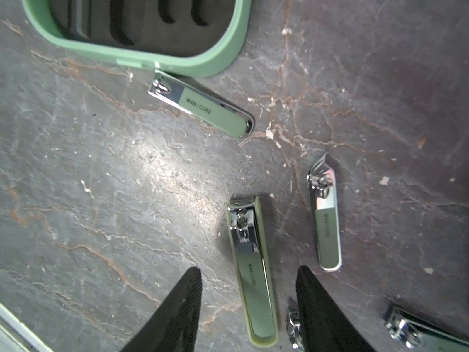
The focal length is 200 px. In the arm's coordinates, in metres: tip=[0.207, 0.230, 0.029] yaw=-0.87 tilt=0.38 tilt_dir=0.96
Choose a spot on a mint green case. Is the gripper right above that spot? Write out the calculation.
Mint green case: pixel (204, 65)
Going straight down, the gripper lands at: (252, 267)
Offset right in the picture ≈ -0.024 m
Offset up in the picture ≈ 0.097 m
Picture right, in the arm's axes = (cos(yaw), sin(yaw)) = (cos(-0.87), sin(-0.87)) = (0.645, -0.764)
Picture up, in the arm's axes = (-sin(yaw), cos(yaw)) = (0.764, 0.645)
Move = offset right · picture right + offset up · picture up = -0.024 · (0.645, -0.764) + 0.097 · (0.764, 0.645) = (0.059, 0.081) m
Goal = tip + move = (0.207, 0.230) + (0.059, 0.081) = (0.266, 0.311) m
Distance to move = √(0.059² + 0.081²) = 0.100 m
Lined up (within 0.02 m)? 0.100 ≥ 0.02, so no
